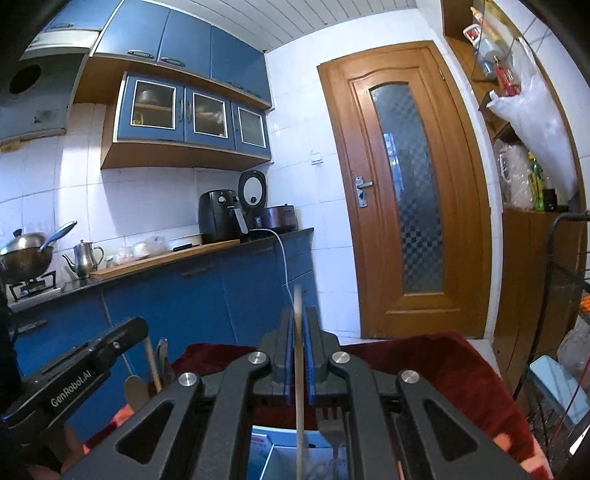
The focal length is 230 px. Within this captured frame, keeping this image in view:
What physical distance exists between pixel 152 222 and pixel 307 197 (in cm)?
98.1

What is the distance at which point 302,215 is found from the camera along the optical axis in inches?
59.39

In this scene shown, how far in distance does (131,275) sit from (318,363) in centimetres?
68.8

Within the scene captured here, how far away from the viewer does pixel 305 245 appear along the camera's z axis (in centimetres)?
144.8

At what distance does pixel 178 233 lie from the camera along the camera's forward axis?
47.70 inches

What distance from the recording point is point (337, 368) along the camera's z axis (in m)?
0.07

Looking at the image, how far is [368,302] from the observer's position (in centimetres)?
136.5

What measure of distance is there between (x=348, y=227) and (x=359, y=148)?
1.629 ft

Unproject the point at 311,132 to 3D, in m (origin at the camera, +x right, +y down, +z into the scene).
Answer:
(0.102, -0.827, 1.345)

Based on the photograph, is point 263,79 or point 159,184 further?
point 263,79

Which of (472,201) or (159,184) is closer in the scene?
(472,201)

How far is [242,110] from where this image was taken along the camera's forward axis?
1254 mm

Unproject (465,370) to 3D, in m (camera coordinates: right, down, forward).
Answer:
(0.251, 0.168, 0.231)

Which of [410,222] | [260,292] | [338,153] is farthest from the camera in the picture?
[338,153]

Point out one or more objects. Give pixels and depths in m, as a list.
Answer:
- metal fork [334,428]: 0.112 m

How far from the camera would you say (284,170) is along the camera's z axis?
4.931 ft

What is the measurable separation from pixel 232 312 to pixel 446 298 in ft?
3.85

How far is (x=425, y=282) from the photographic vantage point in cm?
117.4
